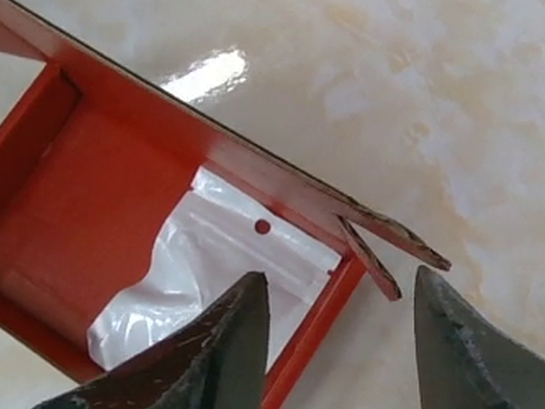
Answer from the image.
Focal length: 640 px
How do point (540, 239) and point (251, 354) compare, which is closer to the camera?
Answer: Point (251, 354), it seems.
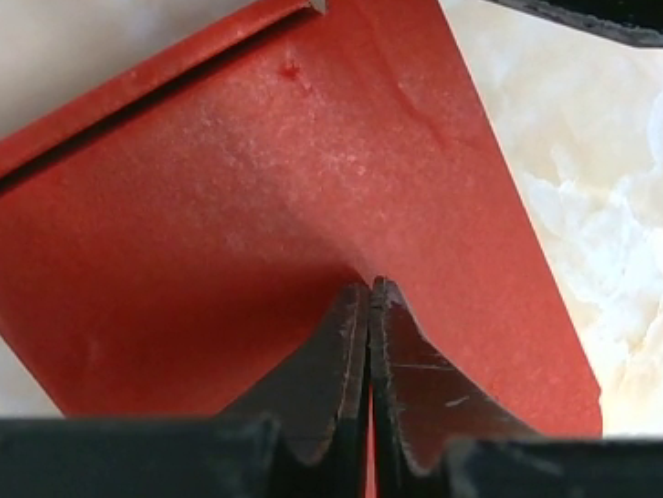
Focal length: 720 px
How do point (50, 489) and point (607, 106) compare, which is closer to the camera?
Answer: Point (50, 489), it seems.
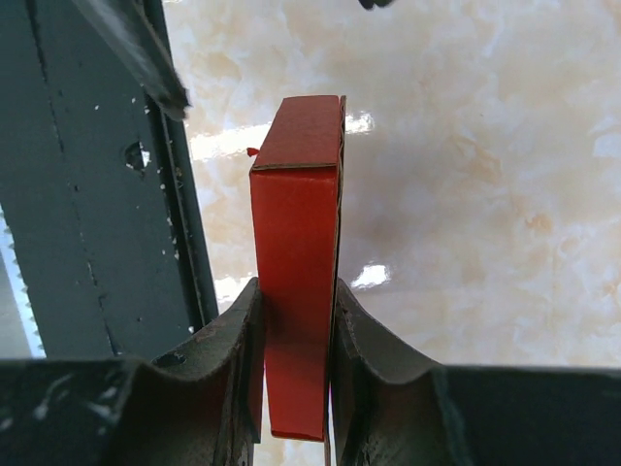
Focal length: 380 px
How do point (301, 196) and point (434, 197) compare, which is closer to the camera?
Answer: Point (301, 196), it seems.
